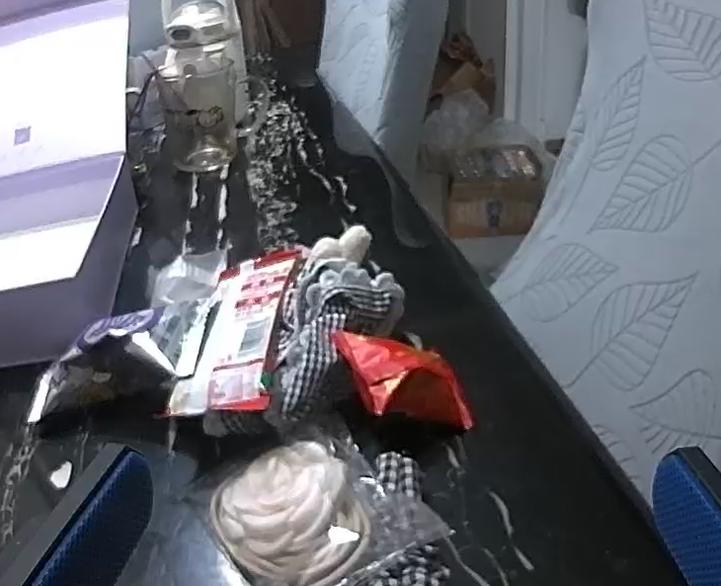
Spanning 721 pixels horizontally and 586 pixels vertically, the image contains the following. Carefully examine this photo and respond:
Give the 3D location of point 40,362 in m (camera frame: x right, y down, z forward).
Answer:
(-0.221, 0.049, 0.377)

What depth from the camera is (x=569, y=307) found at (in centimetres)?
61.8

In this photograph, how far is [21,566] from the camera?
74 mm

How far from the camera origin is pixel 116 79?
555mm

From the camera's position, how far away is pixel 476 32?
8.030ft

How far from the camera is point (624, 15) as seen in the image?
569 millimetres

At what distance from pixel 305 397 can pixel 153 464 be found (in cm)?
9.2

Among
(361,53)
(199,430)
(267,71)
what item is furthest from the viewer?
(267,71)

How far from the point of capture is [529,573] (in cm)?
23.5

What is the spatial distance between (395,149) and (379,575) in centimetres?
64.4

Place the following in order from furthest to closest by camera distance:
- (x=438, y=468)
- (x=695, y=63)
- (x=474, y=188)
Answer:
(x=474, y=188) → (x=695, y=63) → (x=438, y=468)

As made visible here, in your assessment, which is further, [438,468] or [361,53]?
[361,53]

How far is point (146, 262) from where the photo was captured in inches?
18.93

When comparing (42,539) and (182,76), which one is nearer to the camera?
(42,539)

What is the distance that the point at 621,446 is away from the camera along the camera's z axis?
0.52 metres

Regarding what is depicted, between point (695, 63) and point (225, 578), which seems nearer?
point (225, 578)

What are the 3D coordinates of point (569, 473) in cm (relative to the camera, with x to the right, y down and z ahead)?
(10.2, 9.0, 27.9)

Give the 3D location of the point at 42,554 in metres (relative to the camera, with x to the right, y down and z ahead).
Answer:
(-0.049, 0.040, 0.078)

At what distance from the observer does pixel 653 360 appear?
0.51m

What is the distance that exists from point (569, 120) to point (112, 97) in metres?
2.06

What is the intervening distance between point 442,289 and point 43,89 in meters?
0.46

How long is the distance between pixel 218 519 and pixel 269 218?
318 millimetres

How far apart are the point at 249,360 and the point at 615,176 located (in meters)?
0.46
